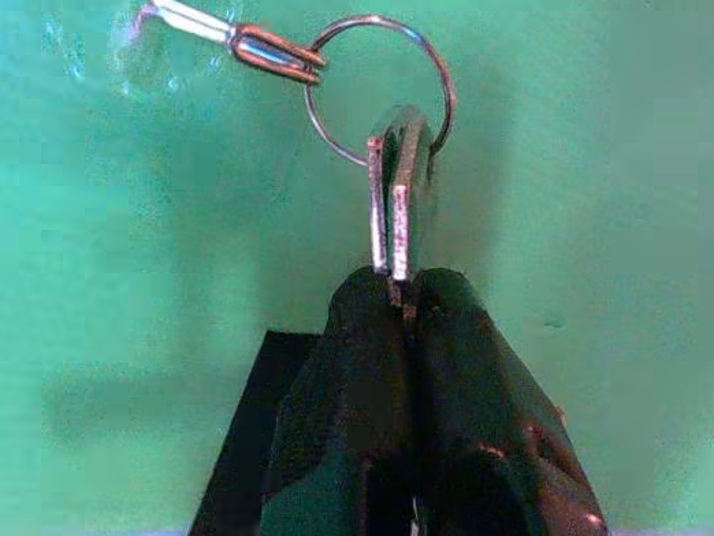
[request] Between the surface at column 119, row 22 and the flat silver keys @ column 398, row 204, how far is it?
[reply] 49 millimeters
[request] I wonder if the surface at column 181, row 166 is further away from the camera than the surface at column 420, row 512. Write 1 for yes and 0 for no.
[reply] 1
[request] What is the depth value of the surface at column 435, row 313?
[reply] 84 millimeters
